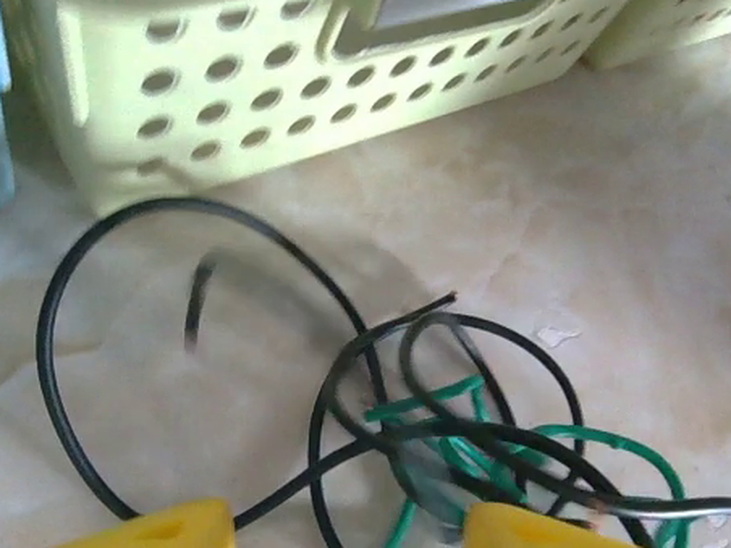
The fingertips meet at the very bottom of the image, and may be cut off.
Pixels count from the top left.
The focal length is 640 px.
the yellow basket at pixel (201, 46) side relative to gripper (left/right) = Left
sensor-to-yellow basket at pixel (201, 46) distance = 12.8 centimetres
